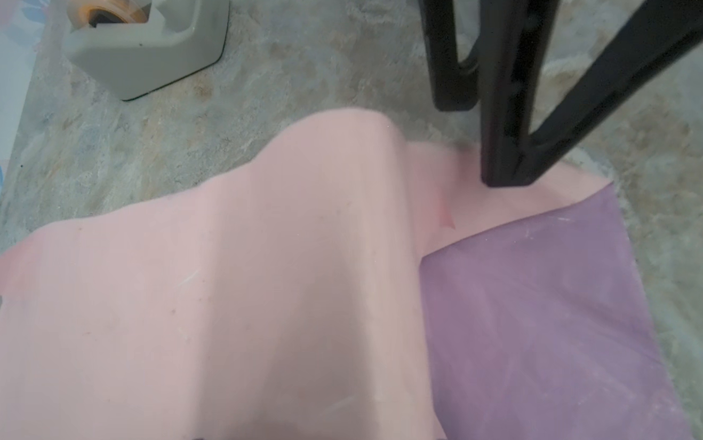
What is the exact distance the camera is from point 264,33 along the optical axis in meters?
0.244

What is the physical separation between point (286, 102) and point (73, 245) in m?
0.133

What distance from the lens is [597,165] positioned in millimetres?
143

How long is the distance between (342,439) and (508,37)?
0.275 feet

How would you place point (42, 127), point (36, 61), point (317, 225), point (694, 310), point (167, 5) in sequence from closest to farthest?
1. point (317, 225)
2. point (694, 310)
3. point (167, 5)
4. point (42, 127)
5. point (36, 61)

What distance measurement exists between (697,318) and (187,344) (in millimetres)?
160

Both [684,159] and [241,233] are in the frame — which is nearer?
[241,233]

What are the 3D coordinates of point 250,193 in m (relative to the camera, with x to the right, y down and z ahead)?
(-0.032, -0.007, 0.110)

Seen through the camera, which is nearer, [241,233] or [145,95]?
[241,233]

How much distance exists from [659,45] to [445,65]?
0.192 ft

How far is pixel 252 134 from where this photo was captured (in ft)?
0.733

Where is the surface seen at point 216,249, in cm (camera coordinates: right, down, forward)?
(-4.4, 0.9, 11.2)

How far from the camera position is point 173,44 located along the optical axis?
24.2 cm

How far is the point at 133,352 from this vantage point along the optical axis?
0.111 metres

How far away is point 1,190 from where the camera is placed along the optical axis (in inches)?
14.10

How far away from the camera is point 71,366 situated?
0.120 metres

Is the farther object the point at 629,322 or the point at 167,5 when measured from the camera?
the point at 167,5

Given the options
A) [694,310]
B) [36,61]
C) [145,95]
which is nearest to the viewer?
[694,310]

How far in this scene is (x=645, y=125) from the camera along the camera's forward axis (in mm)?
142

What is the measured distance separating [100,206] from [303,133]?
25.3 centimetres

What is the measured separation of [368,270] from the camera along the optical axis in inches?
3.21

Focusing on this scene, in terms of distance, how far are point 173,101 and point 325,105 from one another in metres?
0.135

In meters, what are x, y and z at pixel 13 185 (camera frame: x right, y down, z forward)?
(-0.351, -0.033, 0.348)
